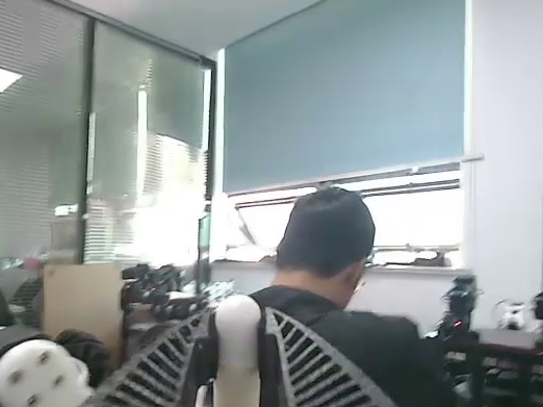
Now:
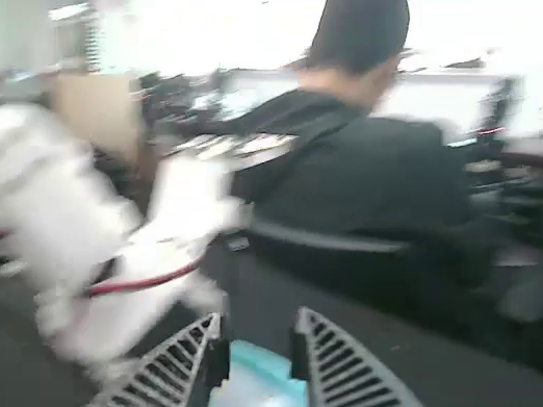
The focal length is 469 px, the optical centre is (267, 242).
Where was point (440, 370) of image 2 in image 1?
out of view
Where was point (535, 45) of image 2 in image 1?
[484, 247]
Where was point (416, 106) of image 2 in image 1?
[385, 298]
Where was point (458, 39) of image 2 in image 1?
[416, 240]
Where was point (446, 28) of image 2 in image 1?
[404, 232]
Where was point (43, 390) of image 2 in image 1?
out of view
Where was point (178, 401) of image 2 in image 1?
on the gripper
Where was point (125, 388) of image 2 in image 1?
on the gripper
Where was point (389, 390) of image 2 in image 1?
on the gripper
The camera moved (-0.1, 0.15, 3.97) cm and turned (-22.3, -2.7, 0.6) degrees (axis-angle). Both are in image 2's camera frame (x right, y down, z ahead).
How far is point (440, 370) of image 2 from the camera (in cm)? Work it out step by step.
Match in image 1: out of view, so can't triangulate
Estimated depth ~ 42.6 cm
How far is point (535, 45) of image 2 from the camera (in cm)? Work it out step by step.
Match in image 1: (484, 247)
Lens distortion: small
With the camera's turn undone = (484, 247) rotated by (22.3, 2.7, -0.6) degrees = (529, 50)
Parallax in x = 529 - 535 = -6 px, too small to triangulate
Estimated depth ~ 217.9 cm
